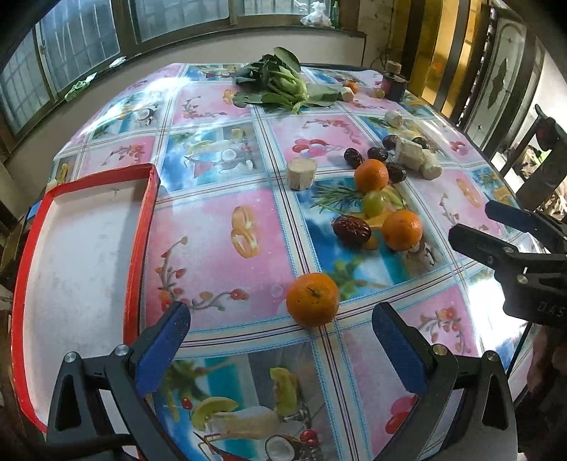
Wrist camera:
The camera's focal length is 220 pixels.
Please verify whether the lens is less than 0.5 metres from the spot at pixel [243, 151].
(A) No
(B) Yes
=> B
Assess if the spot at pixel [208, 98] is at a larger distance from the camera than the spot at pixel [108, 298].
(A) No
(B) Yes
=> B
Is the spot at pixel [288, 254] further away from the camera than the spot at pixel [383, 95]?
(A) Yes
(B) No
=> B
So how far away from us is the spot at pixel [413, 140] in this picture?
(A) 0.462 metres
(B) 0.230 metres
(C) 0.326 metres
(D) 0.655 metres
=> B
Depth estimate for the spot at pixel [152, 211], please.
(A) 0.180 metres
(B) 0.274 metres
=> A
